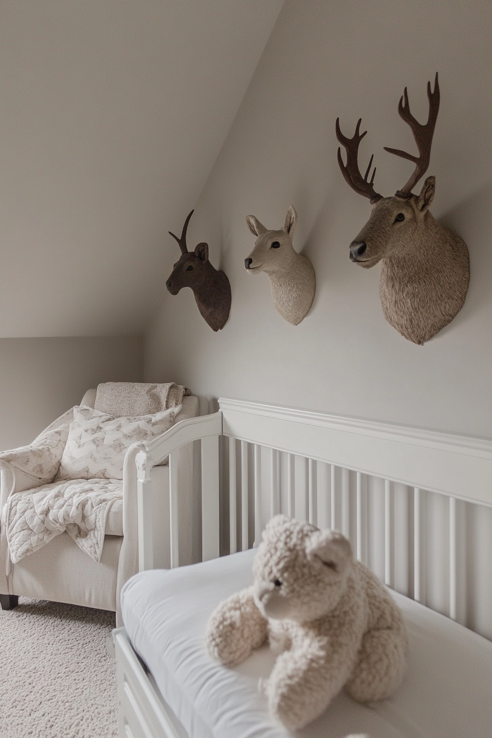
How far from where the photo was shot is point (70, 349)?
299 cm

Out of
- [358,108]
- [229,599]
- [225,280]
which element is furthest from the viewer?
[225,280]

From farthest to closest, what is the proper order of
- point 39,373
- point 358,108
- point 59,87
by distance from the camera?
point 39,373 → point 59,87 → point 358,108

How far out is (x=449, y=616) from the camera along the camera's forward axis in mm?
1243

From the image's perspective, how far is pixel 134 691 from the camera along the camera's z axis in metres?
1.16

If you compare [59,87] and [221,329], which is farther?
[221,329]

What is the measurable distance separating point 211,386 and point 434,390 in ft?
4.29

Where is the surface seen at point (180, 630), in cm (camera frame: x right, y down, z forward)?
(-15, 59, 108)

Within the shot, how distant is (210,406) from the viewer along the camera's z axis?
2.41 metres

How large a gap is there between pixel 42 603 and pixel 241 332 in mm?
1585

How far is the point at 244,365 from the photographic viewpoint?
2121 millimetres

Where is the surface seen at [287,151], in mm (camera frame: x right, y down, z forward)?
(160, -839, 1851)

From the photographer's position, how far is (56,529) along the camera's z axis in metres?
1.97

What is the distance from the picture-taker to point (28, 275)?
2.46 meters

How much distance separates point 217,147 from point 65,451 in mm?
1668

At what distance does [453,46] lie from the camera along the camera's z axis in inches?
47.3

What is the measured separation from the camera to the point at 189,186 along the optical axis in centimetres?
241

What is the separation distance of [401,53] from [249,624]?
1.52m

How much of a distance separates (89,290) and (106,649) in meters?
1.79

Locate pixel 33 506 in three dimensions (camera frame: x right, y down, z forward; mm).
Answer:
(-905, 585, 2049)

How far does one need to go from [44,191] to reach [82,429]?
3.74 ft

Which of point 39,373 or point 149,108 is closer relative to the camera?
point 149,108

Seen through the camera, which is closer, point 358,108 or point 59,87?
point 358,108
